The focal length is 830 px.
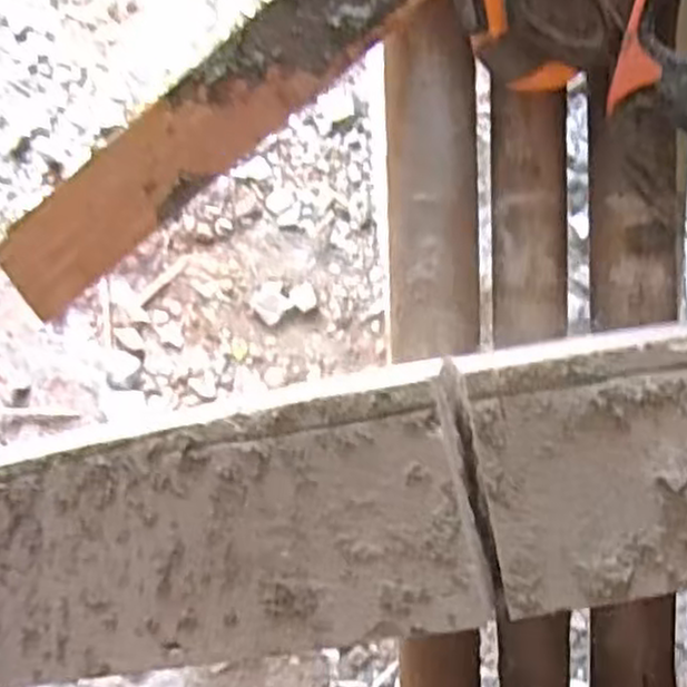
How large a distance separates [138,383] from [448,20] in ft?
6.637

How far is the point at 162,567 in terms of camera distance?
468mm

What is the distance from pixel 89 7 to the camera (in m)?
2.416

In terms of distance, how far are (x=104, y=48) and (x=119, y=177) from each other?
2096 millimetres

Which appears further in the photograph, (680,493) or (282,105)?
(282,105)

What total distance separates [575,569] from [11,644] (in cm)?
33.7

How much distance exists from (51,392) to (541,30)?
7.358 feet

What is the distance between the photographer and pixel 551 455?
409 millimetres

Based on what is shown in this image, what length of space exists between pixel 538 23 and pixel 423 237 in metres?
0.129

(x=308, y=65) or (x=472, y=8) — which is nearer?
(x=472, y=8)

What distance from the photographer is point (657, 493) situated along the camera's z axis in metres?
0.398

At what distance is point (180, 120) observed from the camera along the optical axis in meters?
0.509

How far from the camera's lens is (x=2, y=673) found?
508 mm

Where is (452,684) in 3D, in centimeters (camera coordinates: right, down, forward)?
(7.0, 21.7, 50.6)

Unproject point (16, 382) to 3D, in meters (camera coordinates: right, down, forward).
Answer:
(-0.929, 0.121, 2.465)

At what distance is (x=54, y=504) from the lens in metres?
0.489

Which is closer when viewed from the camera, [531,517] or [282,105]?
[531,517]

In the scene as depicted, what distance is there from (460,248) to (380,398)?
12.3cm

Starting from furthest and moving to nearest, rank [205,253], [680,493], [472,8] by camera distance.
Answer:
[205,253] → [472,8] → [680,493]

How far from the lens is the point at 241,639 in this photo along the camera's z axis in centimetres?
45.5

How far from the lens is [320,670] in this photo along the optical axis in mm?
2382

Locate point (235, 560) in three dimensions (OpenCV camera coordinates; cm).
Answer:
(-5.8, 12.1, 45.4)

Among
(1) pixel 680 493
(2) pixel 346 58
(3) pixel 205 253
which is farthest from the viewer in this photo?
(3) pixel 205 253
